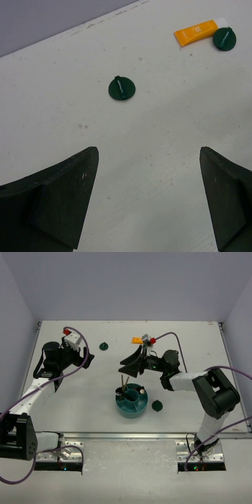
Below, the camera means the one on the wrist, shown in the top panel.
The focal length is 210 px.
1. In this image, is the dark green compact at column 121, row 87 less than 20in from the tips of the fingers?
yep
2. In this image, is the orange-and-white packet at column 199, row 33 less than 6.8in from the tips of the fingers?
nope
